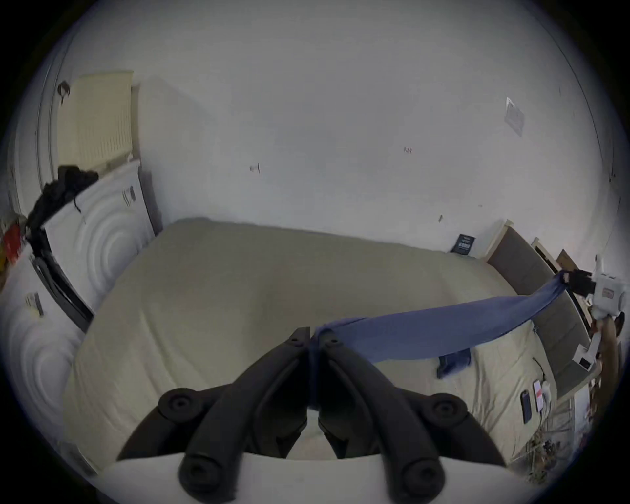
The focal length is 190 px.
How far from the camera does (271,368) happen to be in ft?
0.225

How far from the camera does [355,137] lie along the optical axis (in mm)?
650

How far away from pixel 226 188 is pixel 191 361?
28.64 inches

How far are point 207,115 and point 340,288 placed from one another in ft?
2.920

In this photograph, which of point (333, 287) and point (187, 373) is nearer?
point (187, 373)

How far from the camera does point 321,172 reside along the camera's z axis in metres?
0.747

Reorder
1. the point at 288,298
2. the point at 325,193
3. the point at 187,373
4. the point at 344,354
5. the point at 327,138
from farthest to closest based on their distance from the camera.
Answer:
the point at 325,193 > the point at 327,138 > the point at 288,298 > the point at 187,373 > the point at 344,354

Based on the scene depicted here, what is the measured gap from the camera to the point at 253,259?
664 millimetres

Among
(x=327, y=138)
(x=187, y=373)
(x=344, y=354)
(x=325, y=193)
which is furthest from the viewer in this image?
(x=325, y=193)

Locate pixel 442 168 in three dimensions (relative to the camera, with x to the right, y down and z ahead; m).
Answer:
(0.606, -0.404, 0.696)

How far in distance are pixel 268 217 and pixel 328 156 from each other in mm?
402

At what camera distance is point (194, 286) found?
0.506 metres

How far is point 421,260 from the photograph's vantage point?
84.1cm

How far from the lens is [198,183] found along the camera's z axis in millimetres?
751

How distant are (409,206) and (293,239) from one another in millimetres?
589

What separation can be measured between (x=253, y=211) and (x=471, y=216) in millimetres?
1225

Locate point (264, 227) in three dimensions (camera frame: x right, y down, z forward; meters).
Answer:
(-0.241, -0.121, 0.861)

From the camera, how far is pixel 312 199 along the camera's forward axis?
822mm

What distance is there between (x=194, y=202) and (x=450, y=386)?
1.290 metres

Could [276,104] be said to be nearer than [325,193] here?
Yes

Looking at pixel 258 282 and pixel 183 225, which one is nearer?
pixel 258 282

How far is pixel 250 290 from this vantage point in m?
0.545

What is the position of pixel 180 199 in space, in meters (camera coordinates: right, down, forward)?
(-0.713, -0.281, 0.797)
